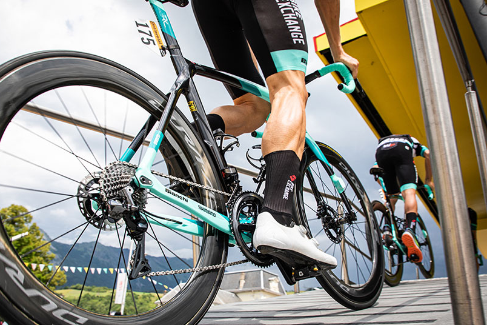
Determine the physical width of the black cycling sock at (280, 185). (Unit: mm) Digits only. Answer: 80
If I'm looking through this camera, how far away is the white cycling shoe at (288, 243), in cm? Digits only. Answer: 116.2
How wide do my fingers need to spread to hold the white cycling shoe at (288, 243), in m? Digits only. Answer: 0.095
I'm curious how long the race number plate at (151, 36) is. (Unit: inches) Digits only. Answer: 4.8
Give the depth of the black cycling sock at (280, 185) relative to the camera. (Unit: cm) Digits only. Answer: 124.5
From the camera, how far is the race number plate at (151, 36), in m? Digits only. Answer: 1.311
